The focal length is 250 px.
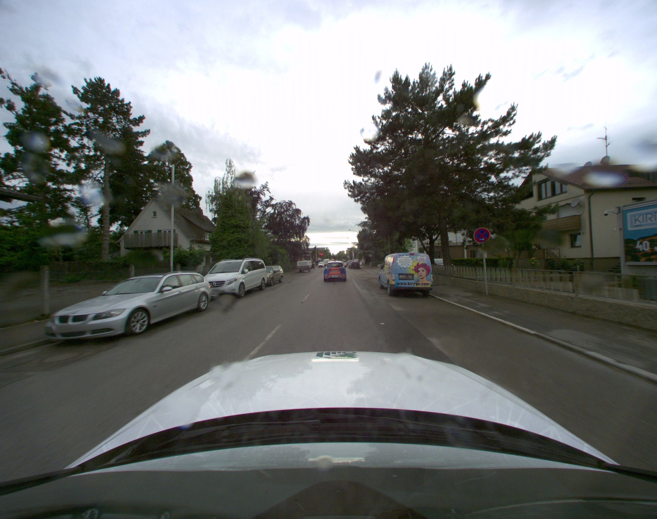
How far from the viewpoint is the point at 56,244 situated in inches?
959

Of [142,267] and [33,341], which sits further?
[142,267]

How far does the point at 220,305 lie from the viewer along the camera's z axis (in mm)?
9476

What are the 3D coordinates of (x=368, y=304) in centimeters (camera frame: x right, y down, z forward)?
(117, 154, 821)

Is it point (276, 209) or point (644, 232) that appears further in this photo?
point (276, 209)

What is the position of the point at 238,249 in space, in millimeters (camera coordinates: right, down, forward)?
(-8215, -727, 21398)

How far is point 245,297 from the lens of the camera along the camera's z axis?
11361 millimetres

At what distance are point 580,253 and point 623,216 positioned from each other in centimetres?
746

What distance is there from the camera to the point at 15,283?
23.0 metres

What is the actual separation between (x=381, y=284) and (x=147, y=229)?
3017 cm

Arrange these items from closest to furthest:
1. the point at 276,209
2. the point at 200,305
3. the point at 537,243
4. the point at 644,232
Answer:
the point at 200,305
the point at 644,232
the point at 537,243
the point at 276,209

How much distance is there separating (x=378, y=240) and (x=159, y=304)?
4324 centimetres

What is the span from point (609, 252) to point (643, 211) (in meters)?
8.57

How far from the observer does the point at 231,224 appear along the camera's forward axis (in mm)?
21462

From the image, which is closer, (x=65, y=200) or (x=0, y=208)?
(x=0, y=208)

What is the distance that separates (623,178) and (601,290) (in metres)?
25.5

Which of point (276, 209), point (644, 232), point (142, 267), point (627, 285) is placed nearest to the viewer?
point (627, 285)

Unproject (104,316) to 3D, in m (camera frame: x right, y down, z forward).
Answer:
(-4.99, 1.27, 5.35)

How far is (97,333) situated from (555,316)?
10.4 meters

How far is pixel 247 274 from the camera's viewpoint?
41.1 feet

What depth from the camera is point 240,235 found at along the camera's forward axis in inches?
842

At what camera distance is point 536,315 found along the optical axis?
6.00 meters

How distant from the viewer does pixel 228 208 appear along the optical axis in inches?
859
